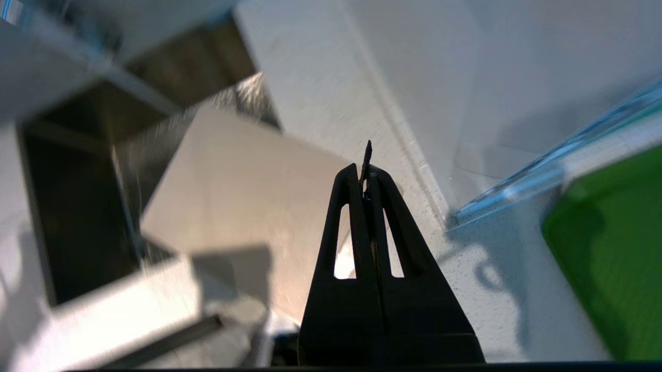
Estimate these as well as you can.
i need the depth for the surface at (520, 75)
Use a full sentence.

From where the picture was taken, the surface at (520, 75) is about 49.3 cm away.

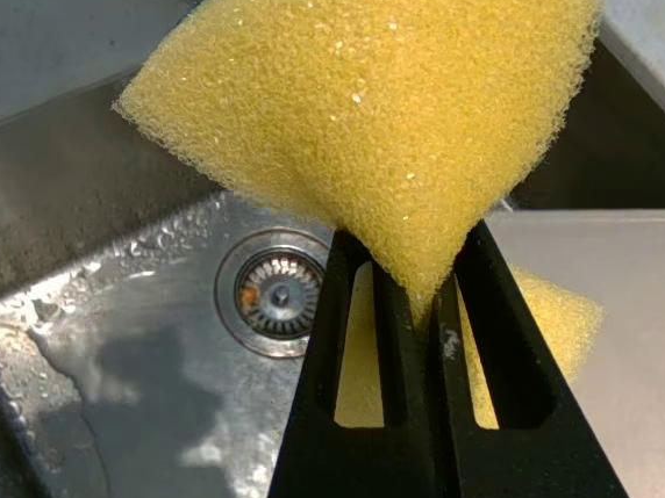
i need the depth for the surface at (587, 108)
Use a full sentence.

From where the picture was taken, the surface at (587, 108) is about 52.2 cm away.

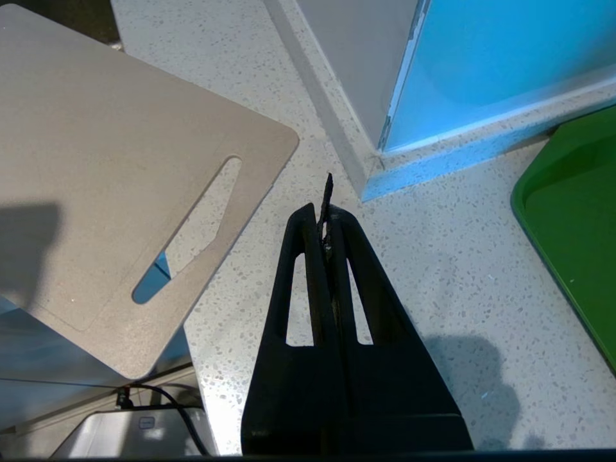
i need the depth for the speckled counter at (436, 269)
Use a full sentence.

From where the picture was taken, the speckled counter at (436, 269) is about 34.7 cm away.

